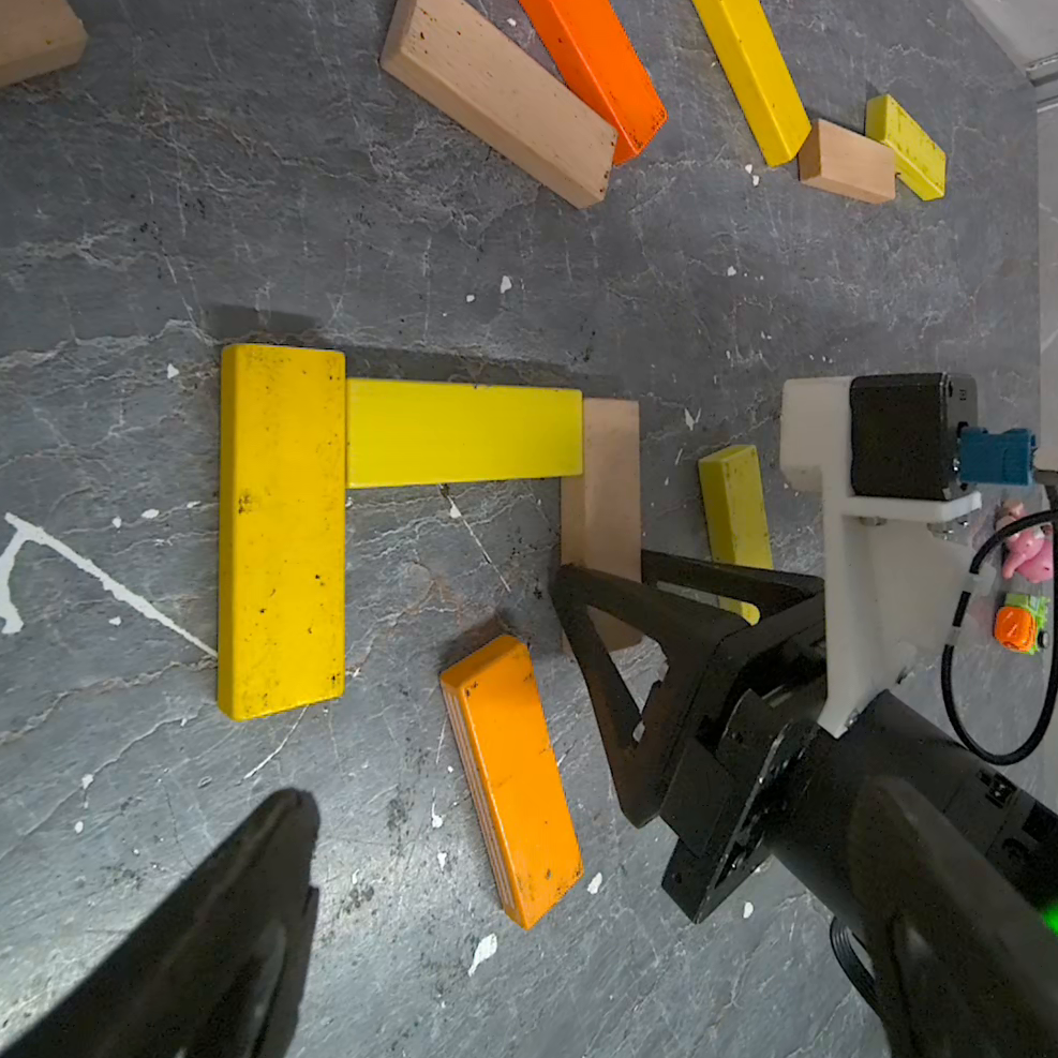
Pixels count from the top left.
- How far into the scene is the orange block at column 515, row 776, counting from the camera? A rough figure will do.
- Close to 0.24 meters.
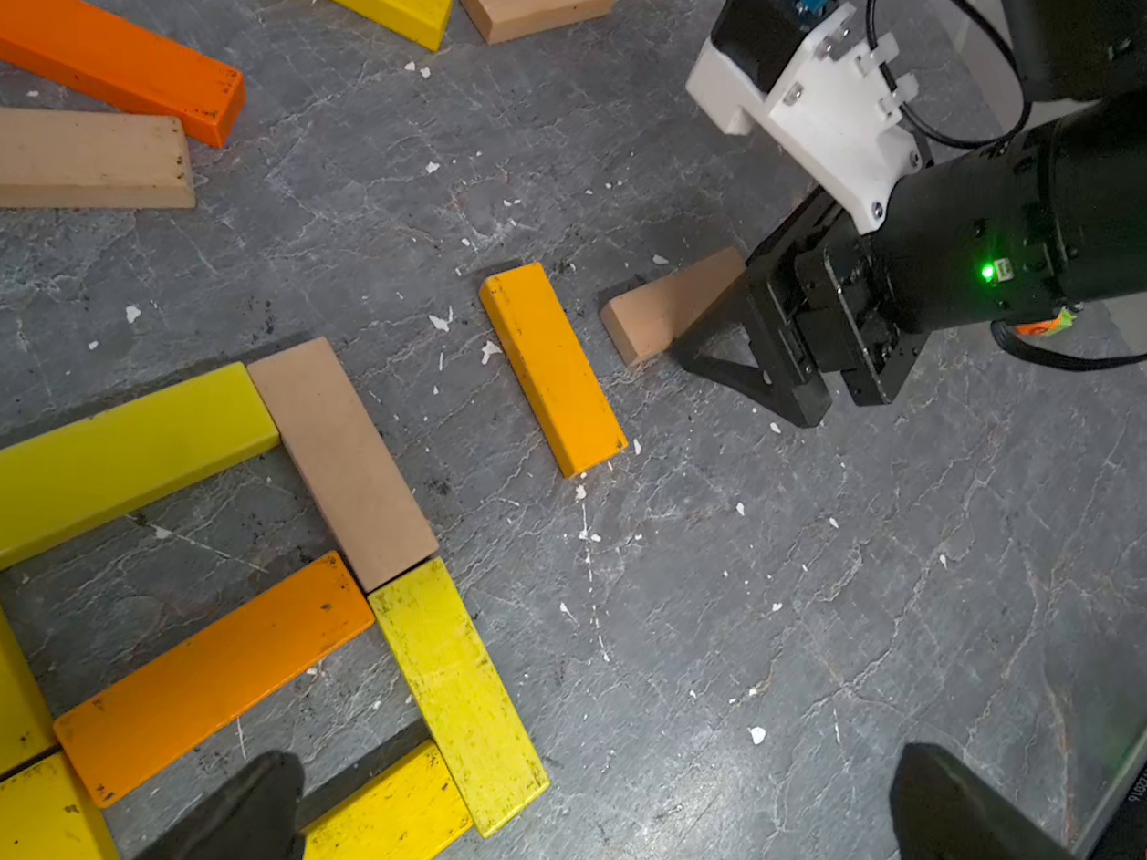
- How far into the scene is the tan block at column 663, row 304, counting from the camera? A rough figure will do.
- Close to 0.30 meters.
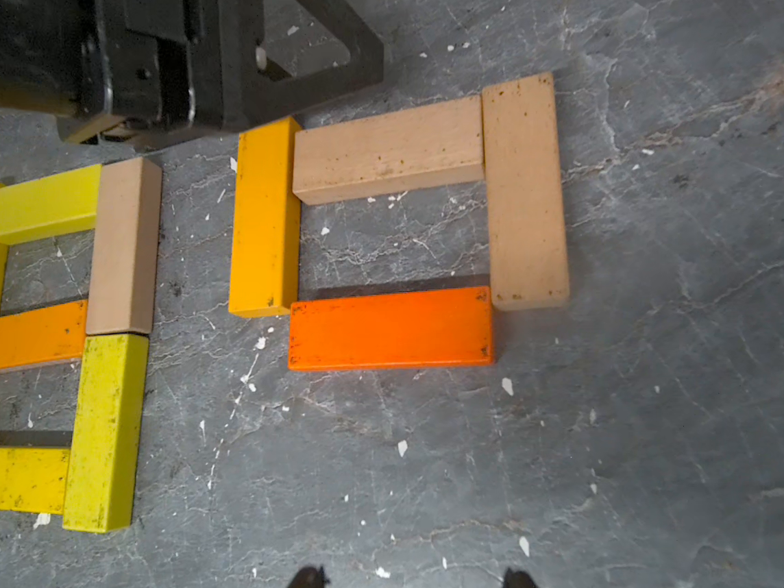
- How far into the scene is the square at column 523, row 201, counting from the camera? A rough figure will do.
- Close to 0.18 meters.
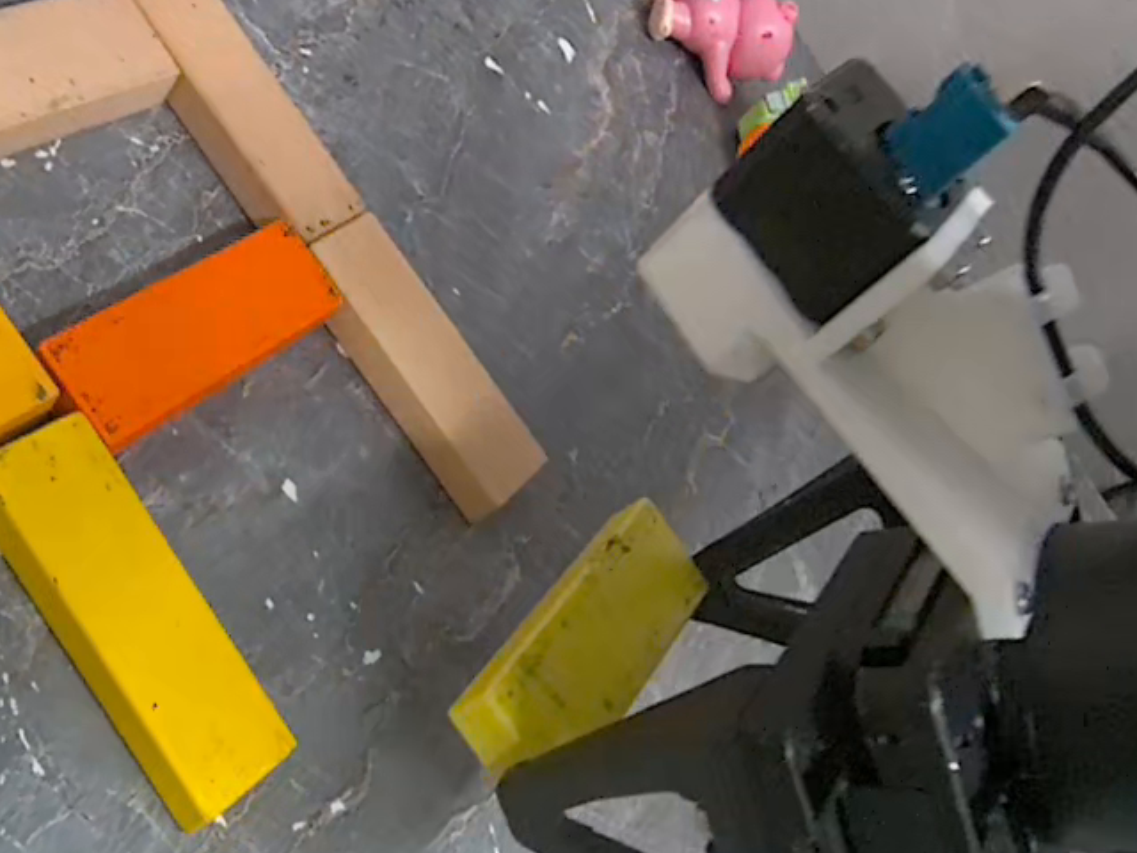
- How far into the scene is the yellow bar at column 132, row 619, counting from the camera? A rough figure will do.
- Close to 0.27 meters.
